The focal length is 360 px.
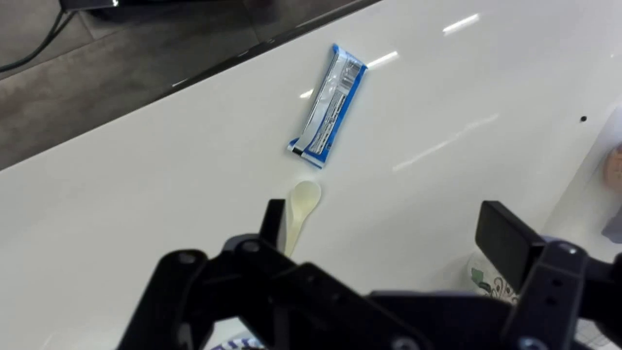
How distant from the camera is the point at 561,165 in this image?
55.4 cm

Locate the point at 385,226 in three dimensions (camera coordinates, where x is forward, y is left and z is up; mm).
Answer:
(497, -101, -70)

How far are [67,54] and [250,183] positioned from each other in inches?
37.10

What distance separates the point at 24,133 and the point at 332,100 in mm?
1092

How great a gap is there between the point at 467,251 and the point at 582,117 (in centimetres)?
26.6

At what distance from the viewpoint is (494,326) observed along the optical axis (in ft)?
0.28

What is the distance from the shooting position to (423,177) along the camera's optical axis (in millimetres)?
493

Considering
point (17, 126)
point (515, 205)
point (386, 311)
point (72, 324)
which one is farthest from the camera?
point (17, 126)

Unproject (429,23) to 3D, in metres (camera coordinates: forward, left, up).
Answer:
(0.436, -0.142, 0.187)

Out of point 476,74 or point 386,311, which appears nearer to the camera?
point 386,311

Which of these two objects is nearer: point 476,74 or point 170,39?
point 476,74

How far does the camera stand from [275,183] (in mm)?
438

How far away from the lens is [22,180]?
0.36 m

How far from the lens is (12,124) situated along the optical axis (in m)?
1.04

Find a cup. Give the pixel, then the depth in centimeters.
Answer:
[488, 280], 50.1 centimeters

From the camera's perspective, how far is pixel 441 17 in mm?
438

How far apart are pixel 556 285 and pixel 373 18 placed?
39.0 centimetres

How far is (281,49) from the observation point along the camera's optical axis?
0.40 m
